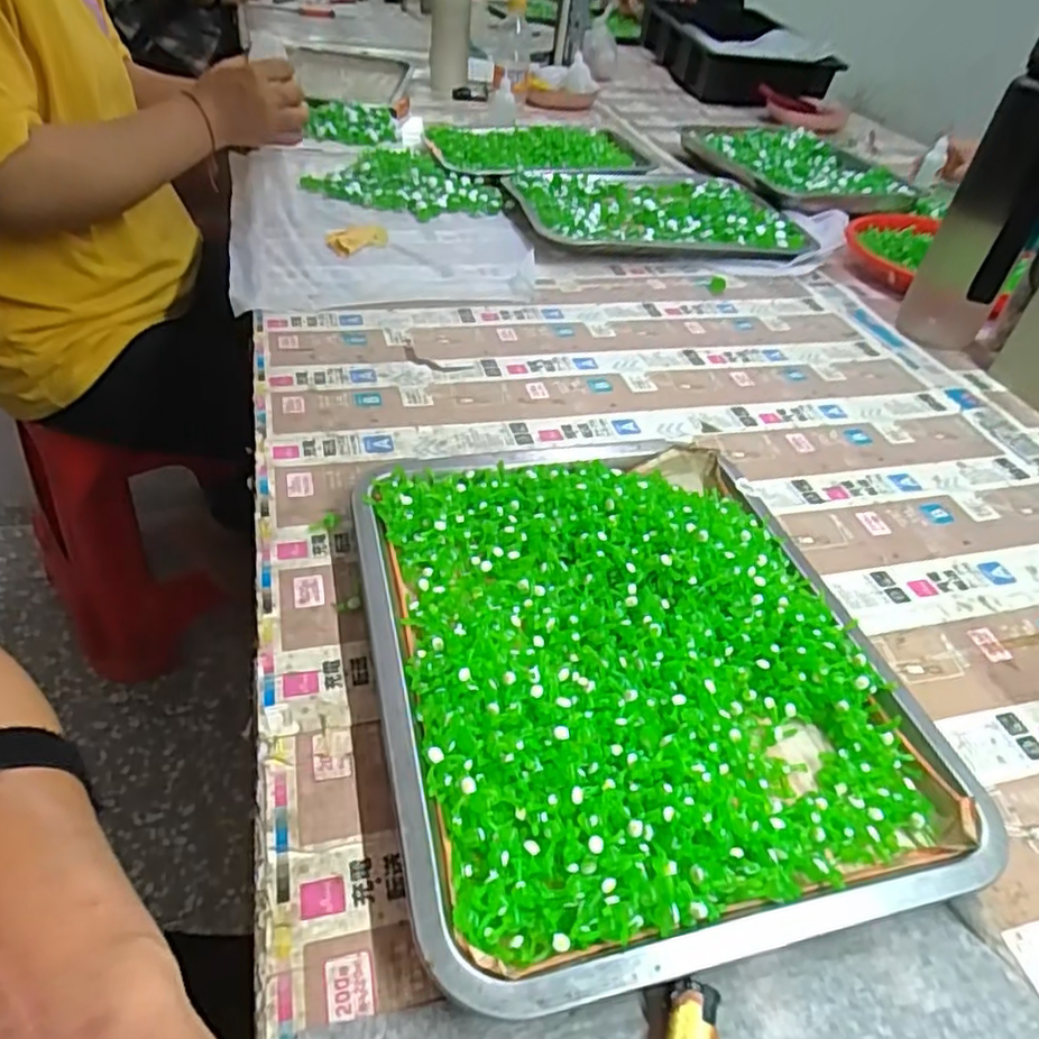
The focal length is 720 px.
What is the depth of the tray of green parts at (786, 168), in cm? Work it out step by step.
Endpoints: (681, 133), (919, 196)
Physical span ≈ 37.2 cm
Span in pixels = sqrt((919 - 681)^2 + (196 - 133)^2) = 246 px
Distance from the camera = focal length * physical span / span in pixels = 720 * 37.2 / 246 = 108.9 cm
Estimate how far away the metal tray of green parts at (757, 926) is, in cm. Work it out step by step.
Endpoints: (420, 959), (992, 799)
Physical span ≈ 31.3 cm
Span in pixels = sqrt((992 - 420)^2 + (959 - 799)^2) = 594 px
Distance from the camera = focal length * physical span / span in pixels = 720 * 31.3 / 594 = 37.9 cm
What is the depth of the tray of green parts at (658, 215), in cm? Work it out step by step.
Endpoints: (522, 211), (796, 221)
Physical span ≈ 35.0 cm
Span in pixels = sqrt((796 - 522)^2 + (221 - 211)^2) = 274 px
Distance from the camera = focal length * physical span / span in pixels = 720 * 35.0 / 274 = 92.0 cm
